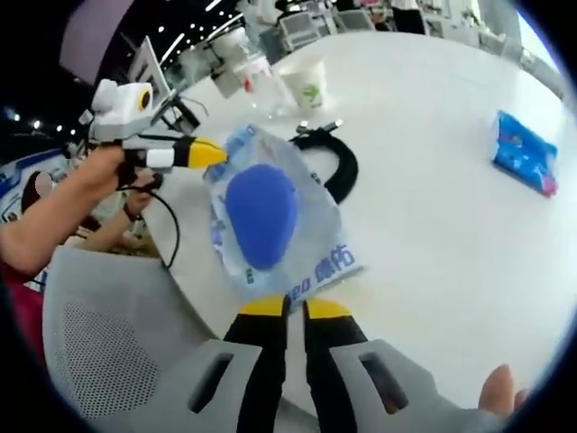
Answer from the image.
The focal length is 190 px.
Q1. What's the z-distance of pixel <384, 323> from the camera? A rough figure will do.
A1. 11 centimetres, roughly.

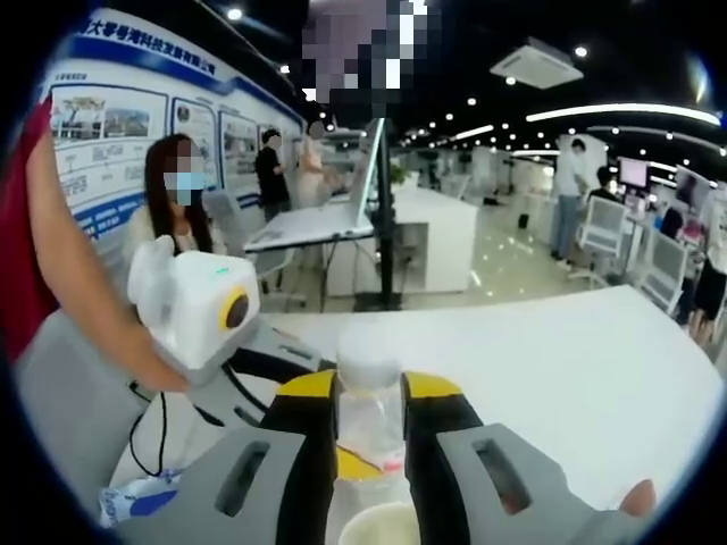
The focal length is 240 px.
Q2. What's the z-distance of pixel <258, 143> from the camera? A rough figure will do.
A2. 281 centimetres, roughly.

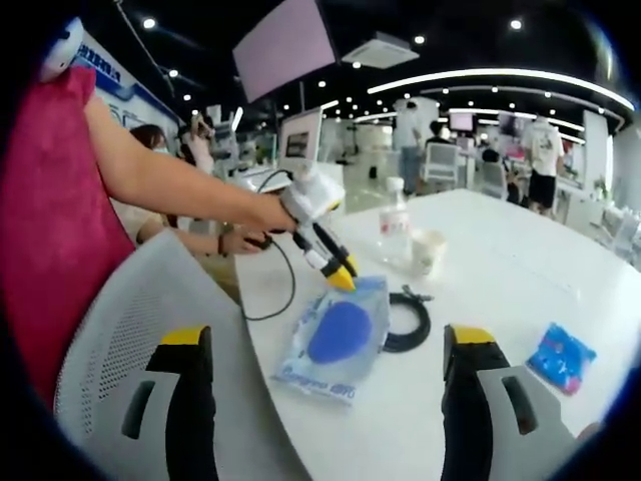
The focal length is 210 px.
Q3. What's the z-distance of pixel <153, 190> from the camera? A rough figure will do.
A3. 21 centimetres, roughly.

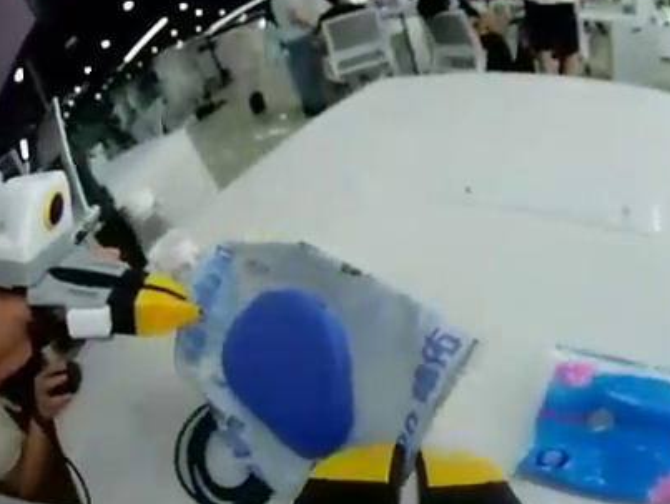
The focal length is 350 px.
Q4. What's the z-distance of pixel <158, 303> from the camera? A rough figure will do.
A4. 21 centimetres, roughly.

